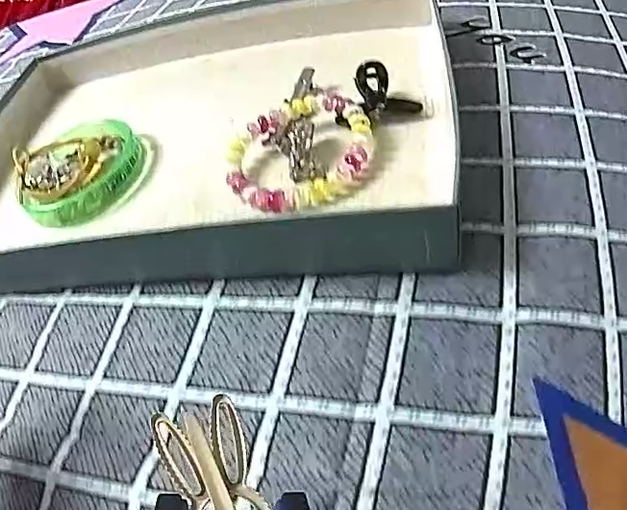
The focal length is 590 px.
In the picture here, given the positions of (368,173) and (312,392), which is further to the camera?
(368,173)

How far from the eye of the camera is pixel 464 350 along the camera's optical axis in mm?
202

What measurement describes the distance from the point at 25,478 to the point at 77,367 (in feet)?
0.17

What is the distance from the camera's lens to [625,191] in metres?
0.24

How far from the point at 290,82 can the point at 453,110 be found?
126 millimetres

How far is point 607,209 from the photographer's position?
233 mm

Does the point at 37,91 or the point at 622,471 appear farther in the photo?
the point at 37,91

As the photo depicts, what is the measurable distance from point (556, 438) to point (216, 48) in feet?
1.07

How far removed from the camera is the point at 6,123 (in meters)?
0.37

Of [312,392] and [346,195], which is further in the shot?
[346,195]

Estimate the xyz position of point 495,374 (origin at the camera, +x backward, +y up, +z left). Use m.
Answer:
(-0.193, -0.039, -0.063)

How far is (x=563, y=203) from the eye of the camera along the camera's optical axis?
0.24 m

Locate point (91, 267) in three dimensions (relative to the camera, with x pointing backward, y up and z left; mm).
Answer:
(-248, -4, 97)

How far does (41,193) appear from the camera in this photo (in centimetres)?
29.7

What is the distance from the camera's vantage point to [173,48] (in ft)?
1.29

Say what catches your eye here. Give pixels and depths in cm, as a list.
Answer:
- tray (186,267): 24.2 cm
- gold bow-shaped hair clip (219,489): 12.5 cm

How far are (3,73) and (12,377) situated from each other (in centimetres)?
39.4

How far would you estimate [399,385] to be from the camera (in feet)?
0.65
